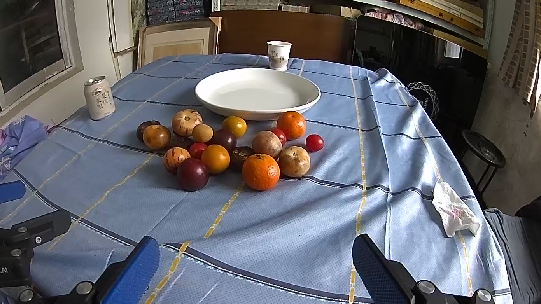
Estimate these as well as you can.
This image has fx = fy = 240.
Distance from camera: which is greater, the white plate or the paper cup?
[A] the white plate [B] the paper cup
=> B
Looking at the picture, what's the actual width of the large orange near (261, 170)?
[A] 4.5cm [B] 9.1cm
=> A
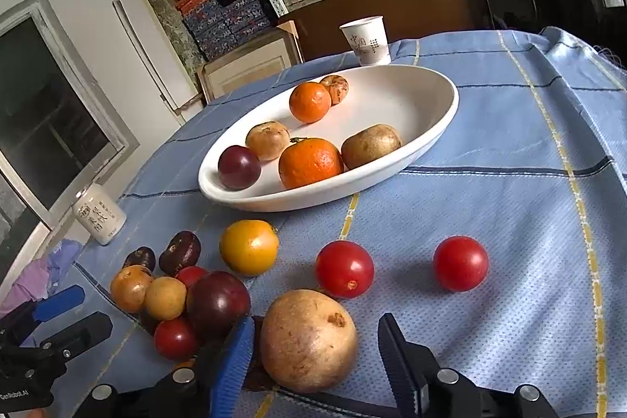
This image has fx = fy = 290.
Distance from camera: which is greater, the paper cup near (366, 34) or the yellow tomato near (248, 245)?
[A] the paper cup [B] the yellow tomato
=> A
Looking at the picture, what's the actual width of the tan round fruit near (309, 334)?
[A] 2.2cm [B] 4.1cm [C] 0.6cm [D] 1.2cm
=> B
